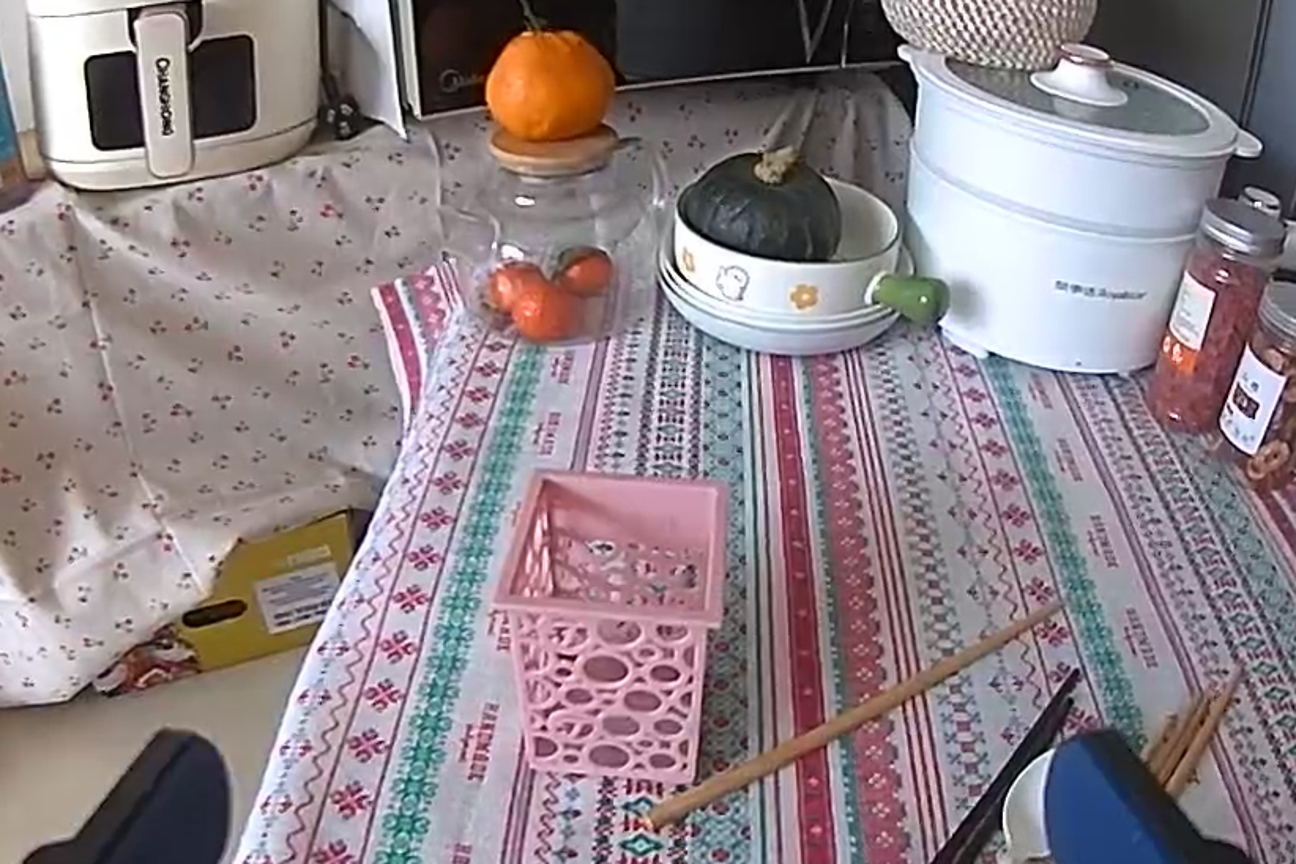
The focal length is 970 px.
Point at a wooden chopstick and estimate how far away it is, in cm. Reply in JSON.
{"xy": [897, 696], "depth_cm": 40.3}
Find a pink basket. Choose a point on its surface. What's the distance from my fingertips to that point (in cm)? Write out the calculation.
Where the fingertips would meet: at (629, 719), depth ≈ 13.1 cm
Pink basket: at (626, 674), depth ≈ 33.9 cm
Forward = object depth - fingertip depth = 33.9 - 13.1 = 20.8 cm
Right of the fingertips ≈ -0.1 cm
Down from the fingertips ≈ 3.9 cm
Straight-line distance = √(forward² + right² + down²) = √(20.8² + (-0.1)² + 3.9²) = 21.2 cm
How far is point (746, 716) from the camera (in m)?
0.401
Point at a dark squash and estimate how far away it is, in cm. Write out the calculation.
Position in the image: (757, 204)
Edge pixels: (678, 206), (837, 206)
Size in the image = 837 - 678 = 159 px
Actual size ≈ 10.3 cm
Depth = focal length · actual size / size in the image = 970 · 10.3 / 159 = 62.8 cm
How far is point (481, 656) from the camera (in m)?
0.425
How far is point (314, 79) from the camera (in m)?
0.688
